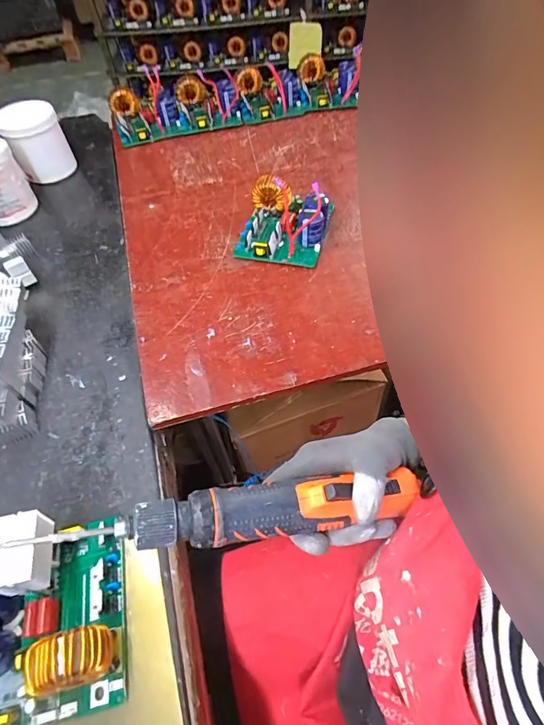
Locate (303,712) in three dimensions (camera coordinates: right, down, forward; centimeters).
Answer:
(3.6, 39.6, 44.3)

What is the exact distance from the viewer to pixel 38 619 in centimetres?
33.4

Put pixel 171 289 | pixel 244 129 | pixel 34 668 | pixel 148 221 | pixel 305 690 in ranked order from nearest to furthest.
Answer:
pixel 34 668 < pixel 305 690 < pixel 171 289 < pixel 148 221 < pixel 244 129

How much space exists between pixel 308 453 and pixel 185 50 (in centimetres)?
150.4

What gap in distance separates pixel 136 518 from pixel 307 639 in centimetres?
30.2

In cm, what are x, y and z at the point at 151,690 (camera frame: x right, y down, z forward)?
(-9.5, 26.1, 31.5)

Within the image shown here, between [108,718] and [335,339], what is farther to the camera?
[335,339]

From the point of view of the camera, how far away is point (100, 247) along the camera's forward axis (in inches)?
25.91

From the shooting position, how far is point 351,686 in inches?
16.61

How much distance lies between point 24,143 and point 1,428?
551 millimetres

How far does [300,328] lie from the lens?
0.519 metres

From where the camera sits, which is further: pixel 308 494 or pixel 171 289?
pixel 171 289

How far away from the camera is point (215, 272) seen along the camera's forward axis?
59.1cm

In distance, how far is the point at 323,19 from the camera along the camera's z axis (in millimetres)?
1264

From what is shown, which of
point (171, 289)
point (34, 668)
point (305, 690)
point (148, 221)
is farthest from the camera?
point (148, 221)

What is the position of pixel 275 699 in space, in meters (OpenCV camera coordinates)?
(0.005, 0.414, 0.483)

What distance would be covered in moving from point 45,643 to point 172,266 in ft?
1.523

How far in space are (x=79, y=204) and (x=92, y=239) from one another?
0.102 m

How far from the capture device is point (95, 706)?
30.8 cm

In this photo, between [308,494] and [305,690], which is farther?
[305,690]

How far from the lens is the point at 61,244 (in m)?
0.677

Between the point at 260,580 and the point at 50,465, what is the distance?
267mm

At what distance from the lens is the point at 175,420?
457 mm
